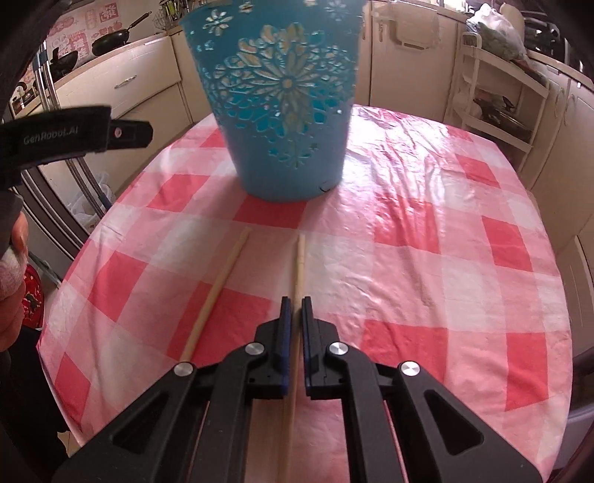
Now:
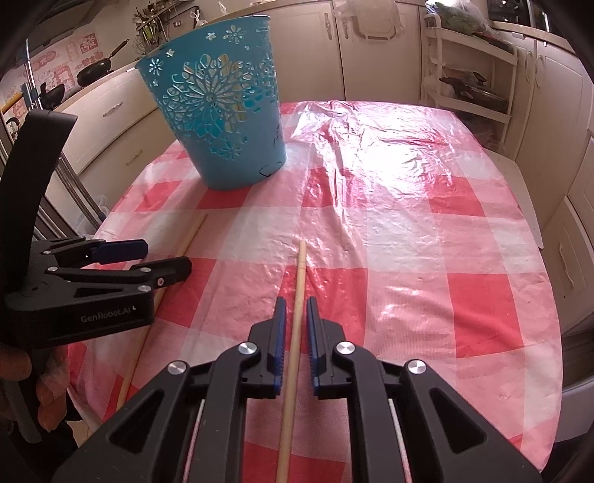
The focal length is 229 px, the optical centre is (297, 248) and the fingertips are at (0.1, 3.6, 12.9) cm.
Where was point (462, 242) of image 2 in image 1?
[517, 300]
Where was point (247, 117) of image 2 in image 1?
[326, 119]
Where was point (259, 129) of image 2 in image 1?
[334, 136]
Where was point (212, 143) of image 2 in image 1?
[274, 142]
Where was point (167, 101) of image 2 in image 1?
[221, 75]
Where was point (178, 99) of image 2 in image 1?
[241, 75]
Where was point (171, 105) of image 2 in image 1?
[227, 81]
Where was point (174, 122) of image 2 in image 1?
[223, 105]
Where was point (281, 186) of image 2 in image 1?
[345, 210]
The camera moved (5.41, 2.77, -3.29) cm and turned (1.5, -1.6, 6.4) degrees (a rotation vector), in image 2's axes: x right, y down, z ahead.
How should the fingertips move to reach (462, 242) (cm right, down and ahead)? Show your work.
Same point in image 1: (517, 300)
Lens distortion: too large to triangulate
Estimated depth ≈ 13.6 cm
Right of the camera ≈ 12.1 cm
Down from the camera ≈ -0.5 cm
Offset = (right, down, depth) − fingertips = (12.1, -0.5, 13.6) − (0.1, 3.6, 12.9) = (12.0, -4.1, 0.7) cm
Between the fingers? no
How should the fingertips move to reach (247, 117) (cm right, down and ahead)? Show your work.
Same point in image 1: (326, 119)
Lens distortion: too large to triangulate
Estimated depth ≈ 16.5 cm
Right of the camera ≈ -4.1 cm
Down from the camera ≈ -10.9 cm
Offset = (right, down, depth) − fingertips = (-4.1, -10.9, 16.5) − (0.1, 3.6, 12.9) = (-4.2, -14.5, 3.6) cm
Between the fingers? no
